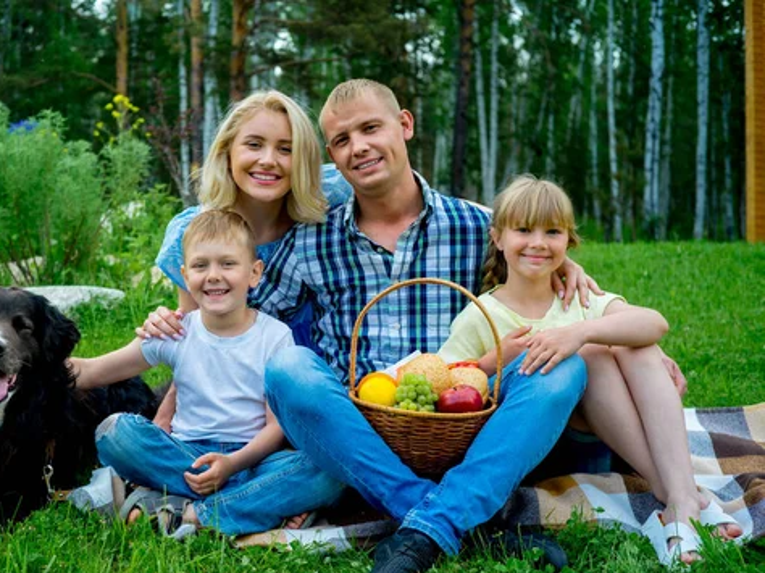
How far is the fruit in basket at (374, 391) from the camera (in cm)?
280.3
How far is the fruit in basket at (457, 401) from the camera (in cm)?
265.0
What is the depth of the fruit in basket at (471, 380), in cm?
276.4
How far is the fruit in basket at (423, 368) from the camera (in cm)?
275.4
